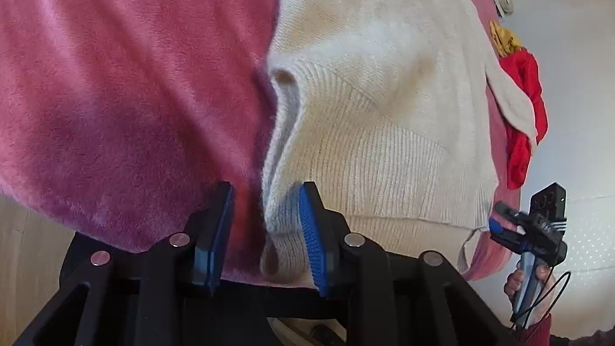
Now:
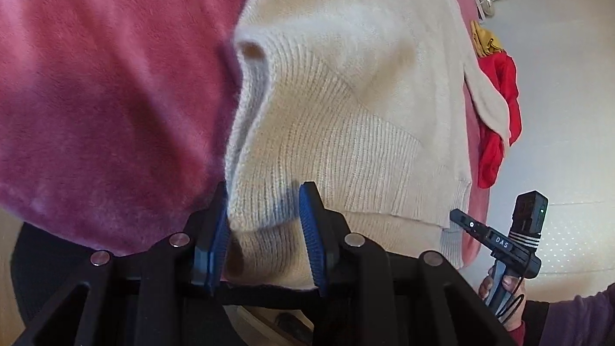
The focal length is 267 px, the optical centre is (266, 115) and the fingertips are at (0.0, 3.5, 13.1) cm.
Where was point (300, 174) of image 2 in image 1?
[331, 184]
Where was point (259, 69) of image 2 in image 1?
[291, 93]
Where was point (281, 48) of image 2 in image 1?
[309, 73]
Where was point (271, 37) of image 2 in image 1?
[299, 63]
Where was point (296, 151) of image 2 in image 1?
[326, 163]
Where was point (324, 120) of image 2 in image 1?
[352, 134]
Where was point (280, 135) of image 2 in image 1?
[311, 150]
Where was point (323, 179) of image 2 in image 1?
[352, 188]
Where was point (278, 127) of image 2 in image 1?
[310, 143]
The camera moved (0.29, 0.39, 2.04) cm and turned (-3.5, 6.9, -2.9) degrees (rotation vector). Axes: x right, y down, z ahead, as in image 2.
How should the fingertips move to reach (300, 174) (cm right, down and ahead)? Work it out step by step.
Match in image 1: (331, 184)
Lens distortion: small
Corrected for the turn = (331, 184) rotated by (3.5, -6.9, 2.9) degrees = (294, 168)
Disparity in x = 294 − 300 = -6 px, too small to triangulate
Depth ≈ 12.7 cm
Right of the camera = (x − centre x) × depth / focal length = (300 − 266) × 12.7 / 267 = 1.6 cm
Down from the camera = (y − centre y) × depth / focal length = (174 − 115) × 12.7 / 267 = 2.8 cm
Offset = (right, down, depth) − fingertips = (1.6, 2.8, 12.7) − (0.0, 3.5, 13.1) = (1.6, -0.7, -0.4) cm
Between the fingers? yes
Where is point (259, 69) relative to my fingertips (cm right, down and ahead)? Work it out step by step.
Match in image 1: (291, 93)
Lens distortion: too large to triangulate
Depth ≈ 12.0 cm
Right of the camera = (x − centre x) × depth / focal length = (259 − 266) × 12.0 / 267 = -0.3 cm
Down from the camera = (y − centre y) × depth / focal length = (69 − 115) × 12.0 / 267 = -2.1 cm
Offset = (right, down, depth) − fingertips = (-0.3, -2.1, 12.0) − (0.0, 3.5, 13.1) = (-0.3, -5.6, -1.1) cm
Between the fingers? no
